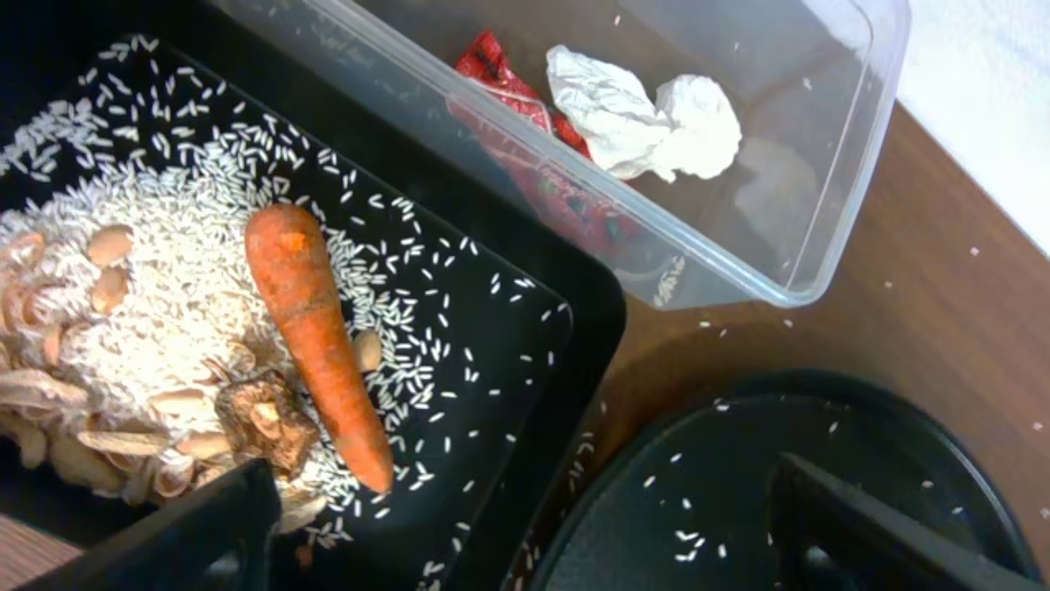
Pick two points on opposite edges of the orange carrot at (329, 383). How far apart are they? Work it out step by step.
True size: about 12.1 cm
Edges: (271, 208), (363, 483)
Apparent size = sqrt((363 - 271)^2 + (483 - 208)^2) = 290 px
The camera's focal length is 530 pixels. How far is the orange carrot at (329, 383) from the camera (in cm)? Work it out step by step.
Depth = focal length * true size / apparent size = 530 * 12.1 / 290 = 22.1 cm
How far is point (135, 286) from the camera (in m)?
0.22
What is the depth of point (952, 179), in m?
0.40
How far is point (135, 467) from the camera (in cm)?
20.5
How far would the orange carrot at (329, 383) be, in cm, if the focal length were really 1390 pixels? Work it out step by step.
Depth = focal length * true size / apparent size = 1390 * 12.1 / 290 = 58.0 cm
